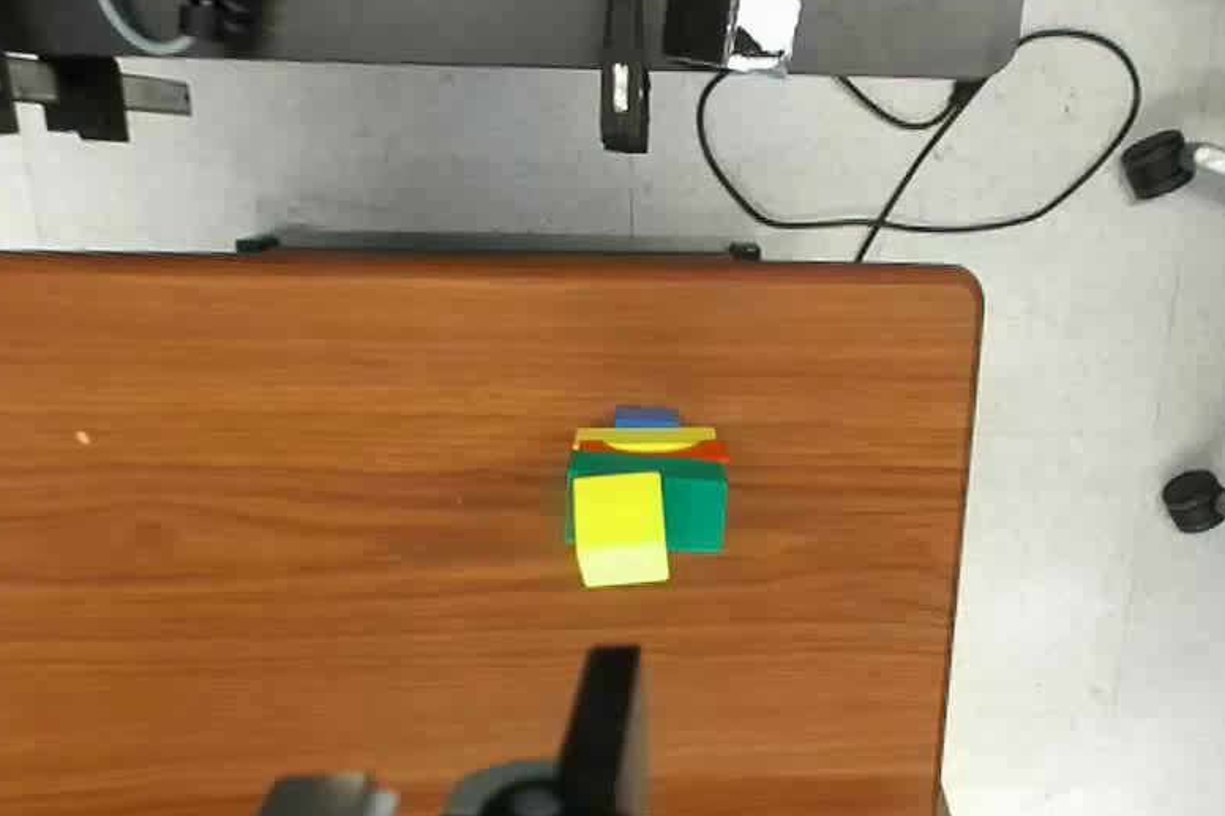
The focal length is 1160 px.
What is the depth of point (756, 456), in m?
0.537
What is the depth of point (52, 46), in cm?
50.4
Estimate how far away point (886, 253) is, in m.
1.217
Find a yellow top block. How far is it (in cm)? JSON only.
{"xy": [616, 501], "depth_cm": 37.4}
